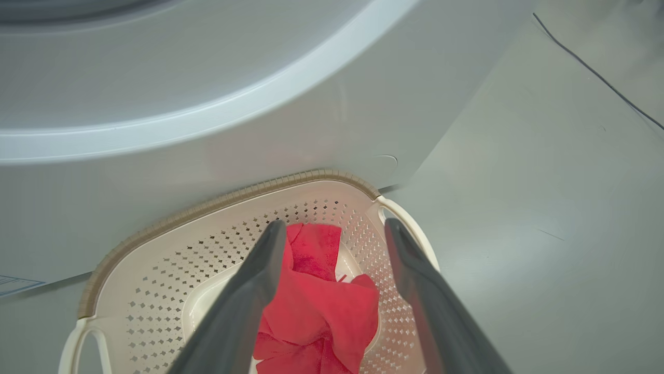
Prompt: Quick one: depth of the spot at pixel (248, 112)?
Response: 14.1 cm

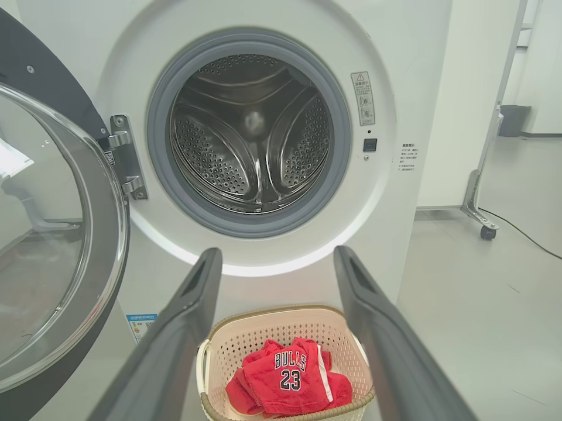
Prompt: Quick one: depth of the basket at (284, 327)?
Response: 54.8 cm

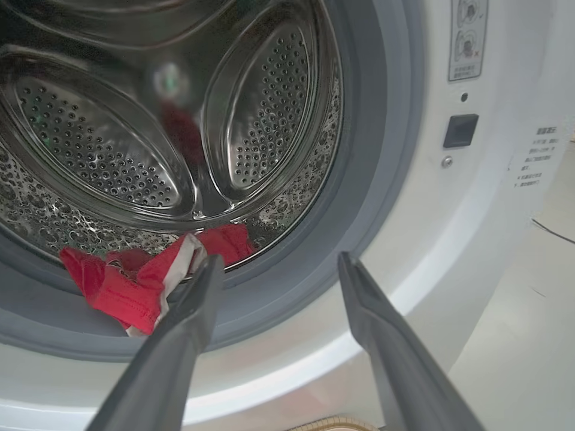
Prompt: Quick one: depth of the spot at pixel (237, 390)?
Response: 22.6 cm

